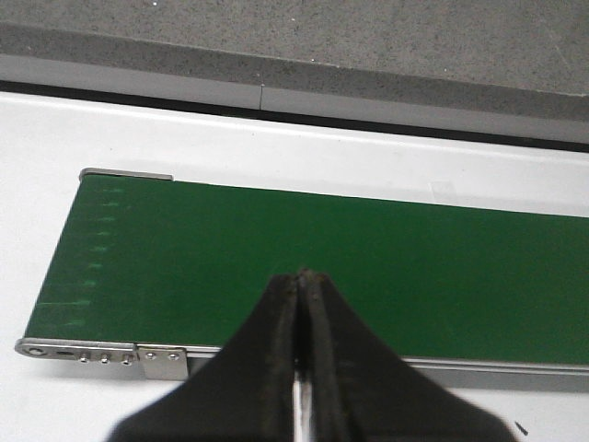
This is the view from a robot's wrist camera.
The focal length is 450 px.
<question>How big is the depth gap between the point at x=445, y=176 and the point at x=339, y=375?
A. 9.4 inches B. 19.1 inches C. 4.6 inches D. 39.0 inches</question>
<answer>B</answer>
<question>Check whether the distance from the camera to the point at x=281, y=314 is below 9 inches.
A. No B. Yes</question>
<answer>B</answer>
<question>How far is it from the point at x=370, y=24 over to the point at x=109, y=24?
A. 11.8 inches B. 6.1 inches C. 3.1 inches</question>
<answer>A</answer>
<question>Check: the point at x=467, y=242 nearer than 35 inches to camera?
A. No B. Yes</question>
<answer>B</answer>
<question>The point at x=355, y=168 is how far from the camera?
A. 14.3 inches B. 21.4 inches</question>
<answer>B</answer>
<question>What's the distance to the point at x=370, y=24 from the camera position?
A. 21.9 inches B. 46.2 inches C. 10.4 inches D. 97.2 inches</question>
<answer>A</answer>
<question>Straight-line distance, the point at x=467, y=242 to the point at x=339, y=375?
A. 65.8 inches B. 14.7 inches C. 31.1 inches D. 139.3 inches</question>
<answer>B</answer>
